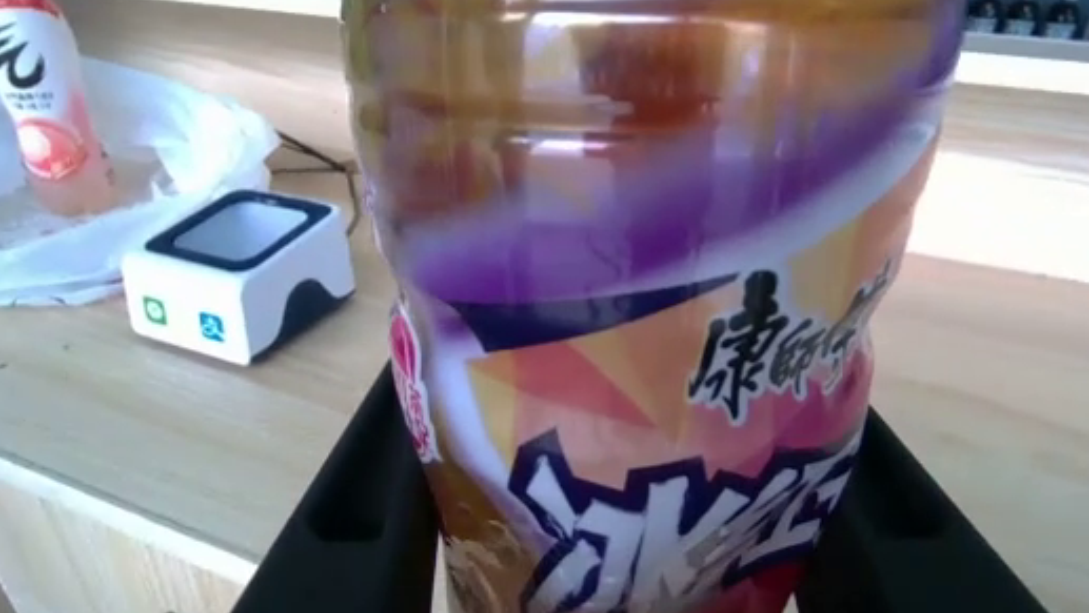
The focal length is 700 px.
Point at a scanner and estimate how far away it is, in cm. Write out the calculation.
Position in the image: (236, 274)
Edge pixels: (143, 336), (339, 213)
Size in the image = √((339 − 143)² + (336 − 213)²) = 231 px
Physical size ≈ 14.0 cm
Distance = focal length × physical size ÷ size in the image = 700 × 14.0 ÷ 231 = 42.4 cm
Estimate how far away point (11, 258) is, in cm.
45.7
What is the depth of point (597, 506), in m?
0.074
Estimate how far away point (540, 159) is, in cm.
5.9
